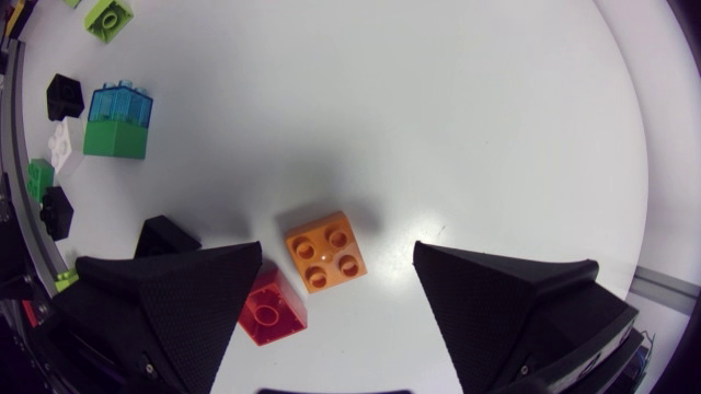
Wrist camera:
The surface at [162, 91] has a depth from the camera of 117 millimetres.
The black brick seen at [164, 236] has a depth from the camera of 102 millimetres.
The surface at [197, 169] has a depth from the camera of 123 millimetres.
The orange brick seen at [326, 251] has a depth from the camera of 117 millimetres.
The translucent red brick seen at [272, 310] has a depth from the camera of 115 millimetres.
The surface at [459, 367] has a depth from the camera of 60 millimetres.
